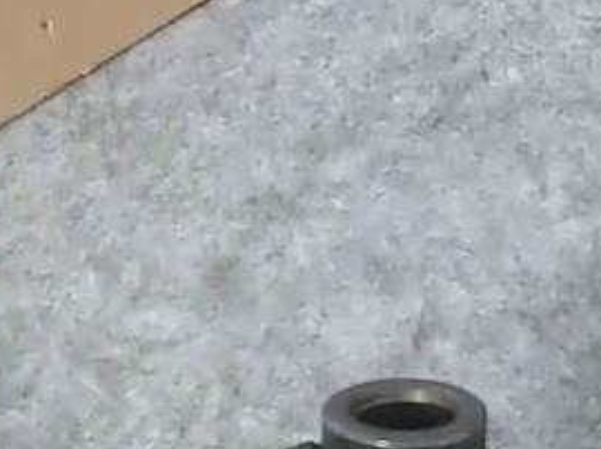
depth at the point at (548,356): 24.3 cm.
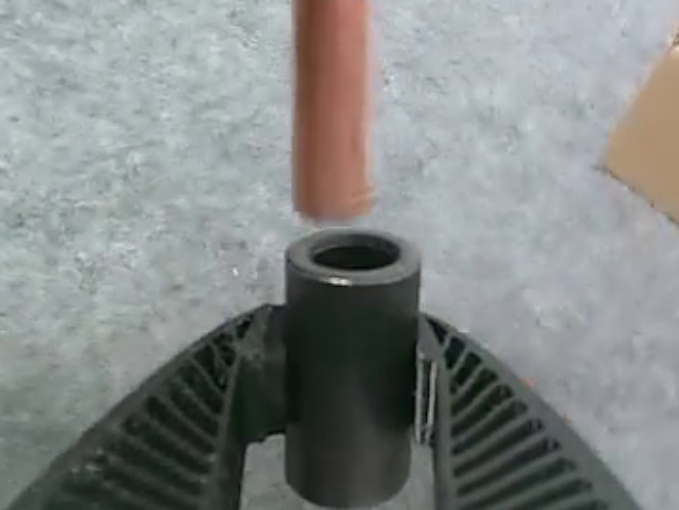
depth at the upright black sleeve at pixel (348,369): 12.2 cm.
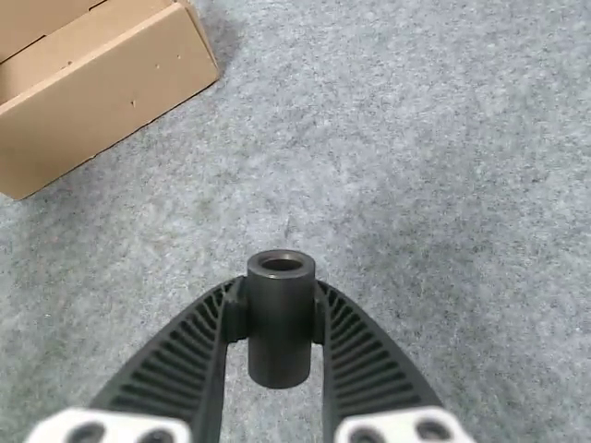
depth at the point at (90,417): 7.2 cm.
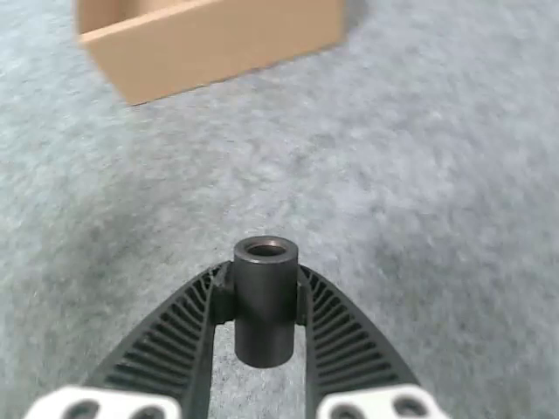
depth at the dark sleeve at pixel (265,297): 11.9 cm.
